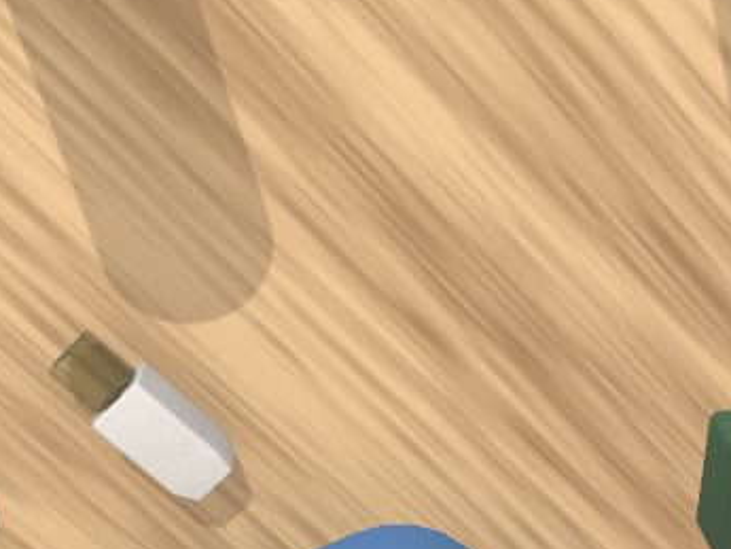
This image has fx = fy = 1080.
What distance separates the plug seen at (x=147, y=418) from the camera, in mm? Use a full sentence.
Measured from the camera, the plug seen at (x=147, y=418) is 244 millimeters away.
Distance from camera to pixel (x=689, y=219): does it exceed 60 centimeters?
No.
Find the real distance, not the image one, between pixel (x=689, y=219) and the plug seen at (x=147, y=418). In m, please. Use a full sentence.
The vector from pixel (x=689, y=219) to the plug seen at (x=147, y=418) has a length of 0.131 meters.
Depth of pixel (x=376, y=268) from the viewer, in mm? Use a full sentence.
From where the picture was taken, pixel (x=376, y=268) is about 248 millimeters away.
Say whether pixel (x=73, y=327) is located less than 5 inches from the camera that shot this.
No.
